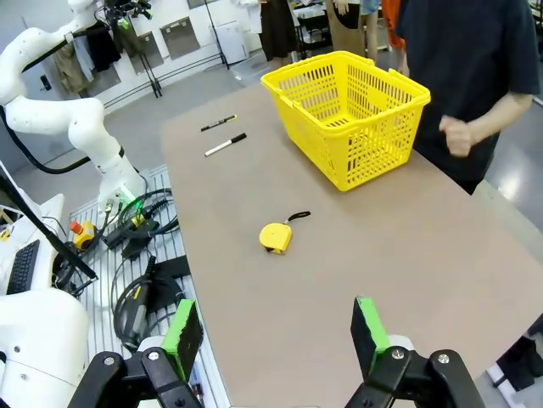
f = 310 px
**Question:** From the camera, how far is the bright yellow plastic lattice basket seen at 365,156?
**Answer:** about 58.1 centimetres

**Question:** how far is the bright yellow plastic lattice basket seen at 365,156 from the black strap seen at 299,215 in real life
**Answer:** about 18.0 centimetres

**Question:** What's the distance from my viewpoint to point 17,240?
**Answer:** about 99.8 centimetres

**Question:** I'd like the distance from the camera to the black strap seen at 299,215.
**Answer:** about 63.2 centimetres

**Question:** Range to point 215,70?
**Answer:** about 397.7 centimetres

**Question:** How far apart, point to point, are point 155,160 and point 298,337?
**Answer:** about 256.8 centimetres

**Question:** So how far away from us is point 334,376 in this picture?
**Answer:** about 41.0 centimetres

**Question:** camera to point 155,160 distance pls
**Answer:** about 268.0 centimetres

